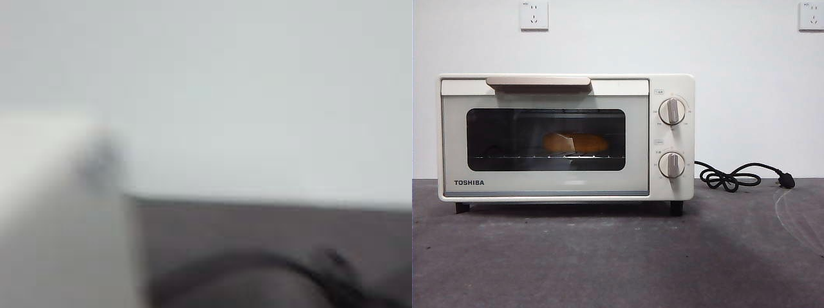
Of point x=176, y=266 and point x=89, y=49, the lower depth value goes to point x=176, y=266.
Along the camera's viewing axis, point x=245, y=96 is 743 mm out.
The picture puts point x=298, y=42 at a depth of 704 mm.
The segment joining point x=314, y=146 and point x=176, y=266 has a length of 197 mm.
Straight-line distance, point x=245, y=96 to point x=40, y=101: 229 mm.
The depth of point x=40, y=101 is 818 mm.
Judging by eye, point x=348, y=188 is 750 mm from the camera.
